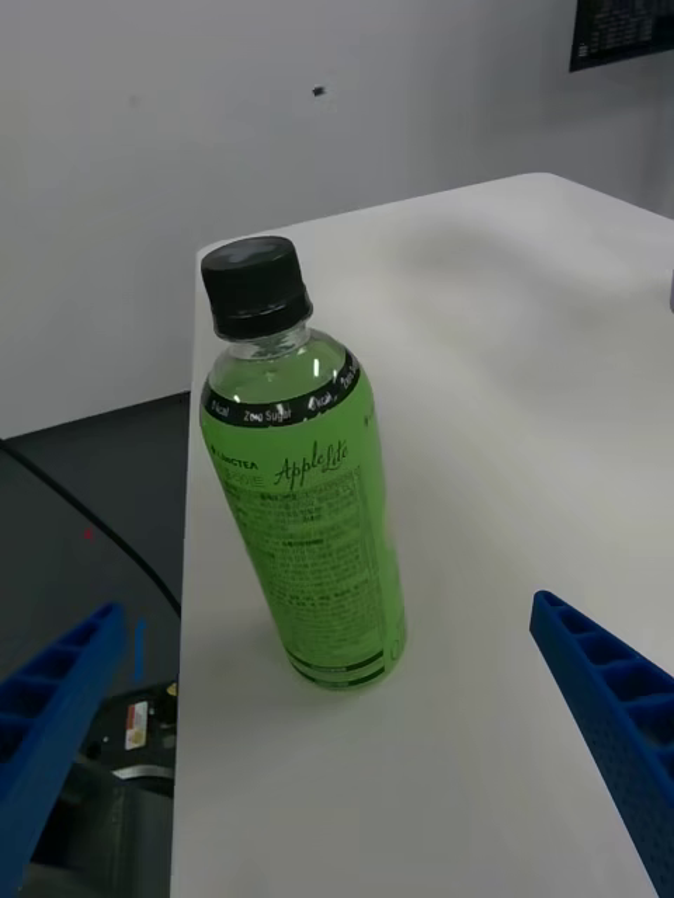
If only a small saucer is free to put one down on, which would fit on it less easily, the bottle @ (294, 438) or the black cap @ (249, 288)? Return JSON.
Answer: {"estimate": "the bottle"}
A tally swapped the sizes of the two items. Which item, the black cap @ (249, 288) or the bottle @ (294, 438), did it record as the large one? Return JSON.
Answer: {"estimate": "the black cap"}
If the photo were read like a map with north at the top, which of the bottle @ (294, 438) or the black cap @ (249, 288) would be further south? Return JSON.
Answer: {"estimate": "the bottle"}
